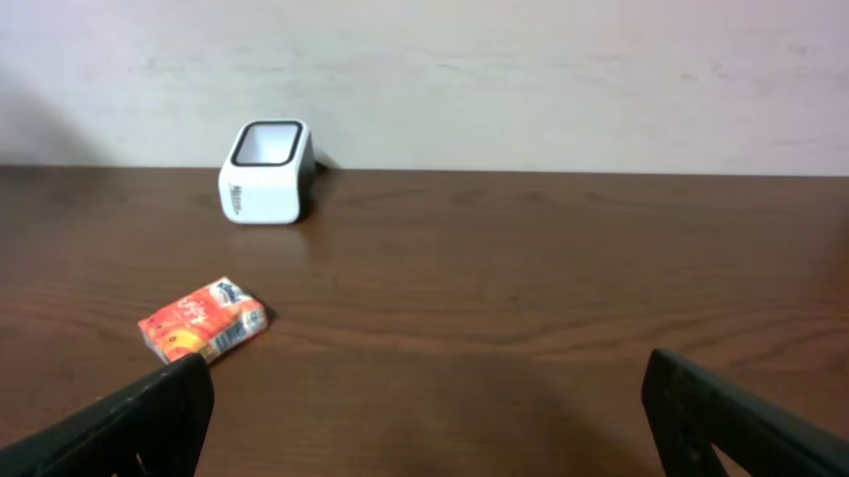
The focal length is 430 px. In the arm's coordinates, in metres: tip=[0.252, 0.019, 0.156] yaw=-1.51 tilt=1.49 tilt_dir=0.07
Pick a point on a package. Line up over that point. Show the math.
Package: at (216, 318)
Spot straight below the gripper: below the image
Error right in the image ≈ -0.156 m
Error up in the image ≈ 0.179 m
Image right, in the arm's axes = (cos(yaw), sin(yaw)) = (cos(-1.51), sin(-1.51)) = (0.061, -0.998)
Image up, in the arm's axes = (-sin(yaw), cos(yaw)) = (0.998, 0.061)
Move = error right × image right + error up × image up = -0.156 × (0.061, -0.998) + 0.179 × (0.998, 0.061) = (0.169, 0.167) m
Target = tip + move = (0.252, 0.019) + (0.169, 0.167) = (0.421, 0.186) m
Length of the move = √(0.169² + 0.167²) = 0.238 m
Lined up already (within 0.02 m)? 0.238 ≥ 0.02, so no
